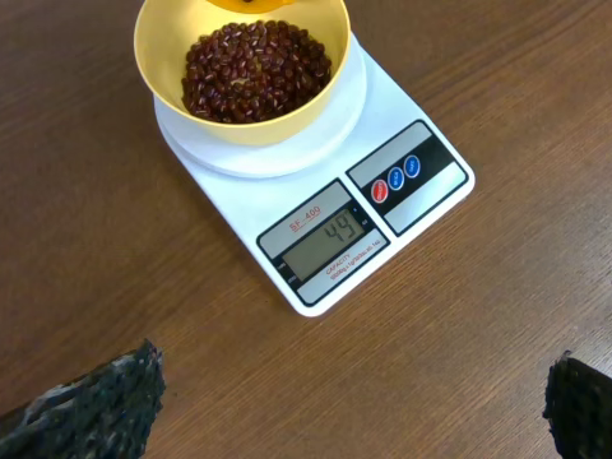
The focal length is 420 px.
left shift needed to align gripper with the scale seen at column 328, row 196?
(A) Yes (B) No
A
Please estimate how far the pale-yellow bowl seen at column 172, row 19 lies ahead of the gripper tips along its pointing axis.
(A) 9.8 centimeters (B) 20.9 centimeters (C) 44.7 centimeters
B
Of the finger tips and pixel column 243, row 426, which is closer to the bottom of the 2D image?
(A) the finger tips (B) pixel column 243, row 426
B
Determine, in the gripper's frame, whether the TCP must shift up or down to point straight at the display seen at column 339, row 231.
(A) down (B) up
A
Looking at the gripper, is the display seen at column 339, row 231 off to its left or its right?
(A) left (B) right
A
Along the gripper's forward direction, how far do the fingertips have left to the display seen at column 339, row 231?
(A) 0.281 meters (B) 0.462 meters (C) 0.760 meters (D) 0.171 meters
D
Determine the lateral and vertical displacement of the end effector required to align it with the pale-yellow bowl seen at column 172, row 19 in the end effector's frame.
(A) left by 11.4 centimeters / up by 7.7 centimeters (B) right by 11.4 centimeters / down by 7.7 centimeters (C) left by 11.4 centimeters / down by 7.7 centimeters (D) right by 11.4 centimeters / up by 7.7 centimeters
A
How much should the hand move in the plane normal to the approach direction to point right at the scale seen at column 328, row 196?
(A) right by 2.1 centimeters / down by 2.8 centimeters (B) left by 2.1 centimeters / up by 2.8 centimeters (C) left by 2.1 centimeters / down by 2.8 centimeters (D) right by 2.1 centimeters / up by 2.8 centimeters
C
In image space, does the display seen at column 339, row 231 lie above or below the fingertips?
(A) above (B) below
A
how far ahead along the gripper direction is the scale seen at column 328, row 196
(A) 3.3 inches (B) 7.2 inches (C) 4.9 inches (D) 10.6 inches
B
